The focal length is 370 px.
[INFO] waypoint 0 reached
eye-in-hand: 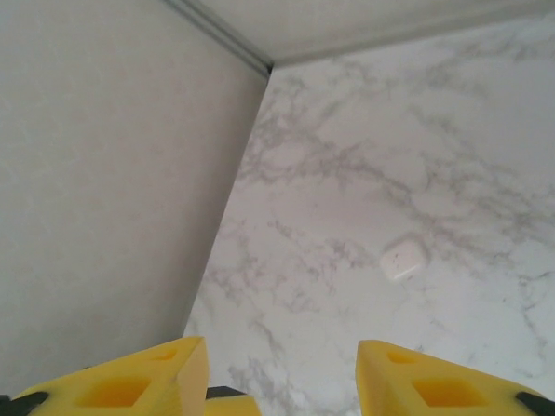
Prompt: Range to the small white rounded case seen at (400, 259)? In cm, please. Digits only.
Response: 45.4

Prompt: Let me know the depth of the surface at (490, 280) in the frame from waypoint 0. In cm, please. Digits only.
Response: 39.1

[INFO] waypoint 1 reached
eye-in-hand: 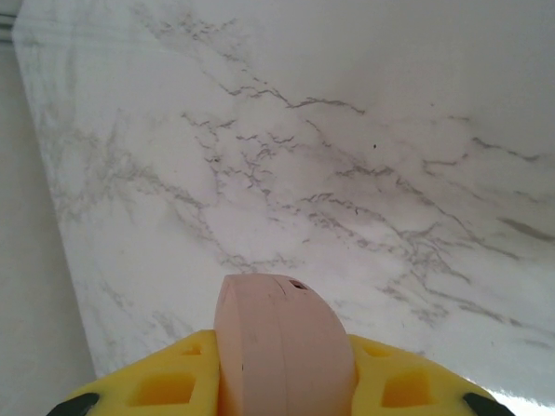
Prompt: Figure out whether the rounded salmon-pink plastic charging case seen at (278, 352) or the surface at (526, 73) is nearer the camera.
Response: rounded salmon-pink plastic charging case seen at (278, 352)

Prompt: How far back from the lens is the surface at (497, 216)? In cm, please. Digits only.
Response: 10.2

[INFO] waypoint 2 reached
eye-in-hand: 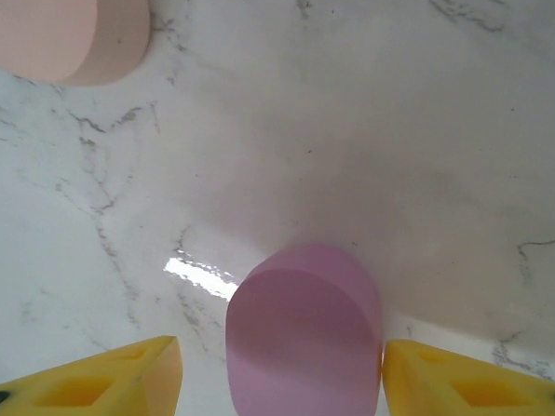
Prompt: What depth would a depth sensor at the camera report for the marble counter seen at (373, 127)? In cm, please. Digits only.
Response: 9.4

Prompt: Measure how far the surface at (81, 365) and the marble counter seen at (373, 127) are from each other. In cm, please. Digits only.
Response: 8.5

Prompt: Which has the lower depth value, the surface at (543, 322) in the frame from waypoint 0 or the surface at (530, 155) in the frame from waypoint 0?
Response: surface at (543, 322) in the frame from waypoint 0

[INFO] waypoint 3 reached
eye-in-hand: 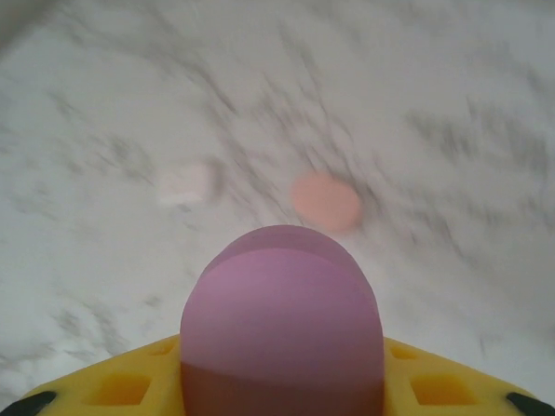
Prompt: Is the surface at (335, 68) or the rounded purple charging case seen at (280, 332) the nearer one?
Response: rounded purple charging case seen at (280, 332)

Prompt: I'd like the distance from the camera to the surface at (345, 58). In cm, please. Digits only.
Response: 37.7

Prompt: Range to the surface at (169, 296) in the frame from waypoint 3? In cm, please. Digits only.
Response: 30.7

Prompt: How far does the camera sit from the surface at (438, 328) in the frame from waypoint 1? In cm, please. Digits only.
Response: 12.2

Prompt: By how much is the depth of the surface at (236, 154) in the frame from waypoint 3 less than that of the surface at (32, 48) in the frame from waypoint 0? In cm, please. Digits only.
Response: 20.9

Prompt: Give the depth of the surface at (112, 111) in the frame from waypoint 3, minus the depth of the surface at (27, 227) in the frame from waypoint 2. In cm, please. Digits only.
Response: 27.4

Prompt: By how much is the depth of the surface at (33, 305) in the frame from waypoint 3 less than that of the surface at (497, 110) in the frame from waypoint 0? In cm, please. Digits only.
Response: 10.5

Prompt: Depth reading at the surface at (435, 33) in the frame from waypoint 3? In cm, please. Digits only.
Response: 36.4

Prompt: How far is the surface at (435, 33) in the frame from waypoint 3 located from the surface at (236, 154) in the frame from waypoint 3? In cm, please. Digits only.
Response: 23.1

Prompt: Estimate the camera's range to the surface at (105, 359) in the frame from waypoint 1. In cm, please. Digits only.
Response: 47.6

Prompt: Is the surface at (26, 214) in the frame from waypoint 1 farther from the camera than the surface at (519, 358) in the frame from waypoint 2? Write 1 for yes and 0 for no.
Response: 1

